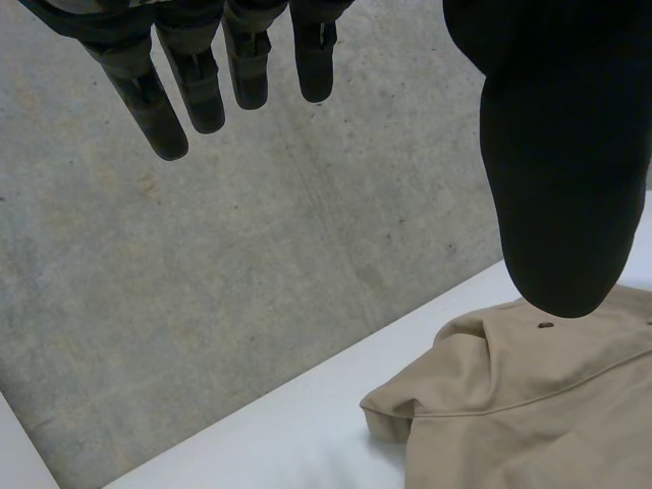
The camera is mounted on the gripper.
| farther from viewpoint point (470, 309) vs point (568, 439) | Point (470, 309) |
| point (43, 258) camera distance | 60.9 centimeters |
| camera proximity point (427, 106) vs point (567, 432) | Point (567, 432) |
| distance point (43, 258) to point (567, 432) | 70.7 centimeters |
| point (157, 368) distance from viewpoint | 65.8 centimeters |
| point (354, 374) depth (from camera) | 64.7 centimeters |
